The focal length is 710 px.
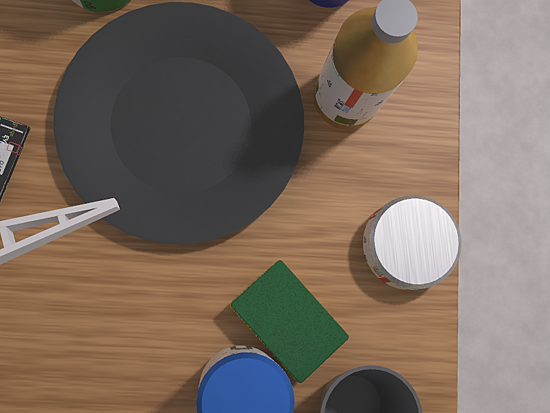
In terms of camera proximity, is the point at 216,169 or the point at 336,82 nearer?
the point at 336,82

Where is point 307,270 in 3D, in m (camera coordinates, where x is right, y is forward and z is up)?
(0.030, 0.657, -0.059)

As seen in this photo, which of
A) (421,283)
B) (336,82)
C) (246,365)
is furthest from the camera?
(421,283)

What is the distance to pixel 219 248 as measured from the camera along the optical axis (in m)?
0.653

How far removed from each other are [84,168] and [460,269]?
1.100 meters

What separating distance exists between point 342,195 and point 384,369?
0.576 ft

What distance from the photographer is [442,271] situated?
0.632m

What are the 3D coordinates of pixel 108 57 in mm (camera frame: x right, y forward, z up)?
(-155, 657, 138)

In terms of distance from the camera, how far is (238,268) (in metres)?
0.652

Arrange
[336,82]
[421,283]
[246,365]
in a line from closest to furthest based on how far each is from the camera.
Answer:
1. [246,365]
2. [336,82]
3. [421,283]

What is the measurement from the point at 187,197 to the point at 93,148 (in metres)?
0.096

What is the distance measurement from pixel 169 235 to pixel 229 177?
7.8 centimetres

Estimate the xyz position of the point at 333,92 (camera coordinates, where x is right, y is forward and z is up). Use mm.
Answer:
(50, 605, 97)

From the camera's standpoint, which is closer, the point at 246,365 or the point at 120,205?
the point at 246,365

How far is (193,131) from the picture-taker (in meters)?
0.662

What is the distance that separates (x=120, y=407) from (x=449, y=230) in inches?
13.10

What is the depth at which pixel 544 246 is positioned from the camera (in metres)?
1.580

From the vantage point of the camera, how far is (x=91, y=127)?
0.649m

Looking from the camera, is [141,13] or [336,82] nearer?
[336,82]

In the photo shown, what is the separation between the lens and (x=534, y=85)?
1633mm

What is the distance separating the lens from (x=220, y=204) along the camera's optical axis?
64.8 cm

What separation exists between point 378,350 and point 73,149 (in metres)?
0.333

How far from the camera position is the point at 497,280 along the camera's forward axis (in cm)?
156.0
